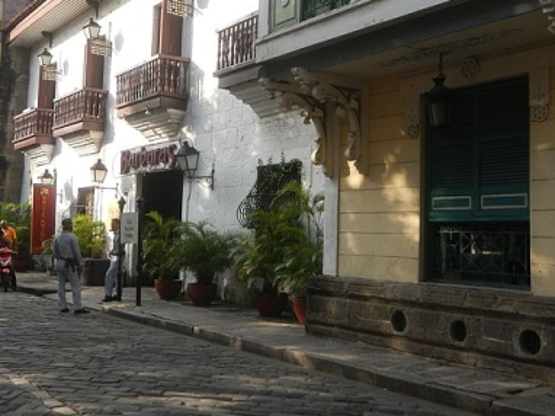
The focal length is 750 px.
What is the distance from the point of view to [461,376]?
7.44 m

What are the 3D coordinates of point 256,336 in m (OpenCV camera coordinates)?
(-0.27, 1.66, 9.78)

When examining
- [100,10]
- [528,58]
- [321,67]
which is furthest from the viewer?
[100,10]

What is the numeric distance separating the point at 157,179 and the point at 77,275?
18.6 feet

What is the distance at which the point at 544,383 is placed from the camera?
23.3 ft

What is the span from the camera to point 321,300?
394 inches

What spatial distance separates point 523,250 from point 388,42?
8.62 ft

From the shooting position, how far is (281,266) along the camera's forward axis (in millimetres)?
10781

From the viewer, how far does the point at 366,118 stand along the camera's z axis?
978cm

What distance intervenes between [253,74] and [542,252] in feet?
21.2

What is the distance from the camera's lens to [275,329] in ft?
34.6

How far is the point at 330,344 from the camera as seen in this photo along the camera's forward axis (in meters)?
9.29

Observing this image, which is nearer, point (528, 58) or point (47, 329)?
point (528, 58)

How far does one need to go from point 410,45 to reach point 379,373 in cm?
342

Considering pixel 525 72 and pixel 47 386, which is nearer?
pixel 47 386

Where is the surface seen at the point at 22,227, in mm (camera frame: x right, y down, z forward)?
(-7495, 577, 21916)

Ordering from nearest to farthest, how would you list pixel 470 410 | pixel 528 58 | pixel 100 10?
pixel 470 410
pixel 528 58
pixel 100 10

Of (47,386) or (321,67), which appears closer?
(47,386)

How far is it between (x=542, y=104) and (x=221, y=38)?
759 cm

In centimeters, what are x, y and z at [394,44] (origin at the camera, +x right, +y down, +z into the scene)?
(126, -176, 806)

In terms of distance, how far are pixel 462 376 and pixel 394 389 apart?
0.71 meters

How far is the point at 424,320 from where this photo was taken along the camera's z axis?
27.8 feet

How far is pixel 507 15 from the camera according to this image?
269 inches
